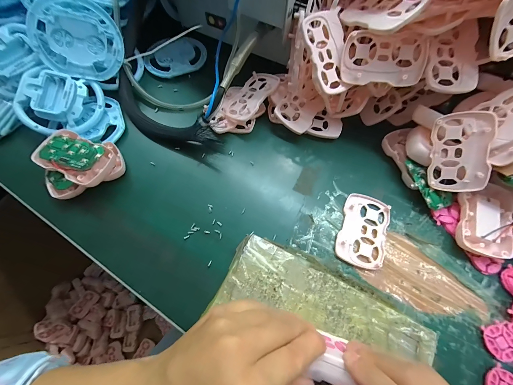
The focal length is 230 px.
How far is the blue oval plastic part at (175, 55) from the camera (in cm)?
39.6
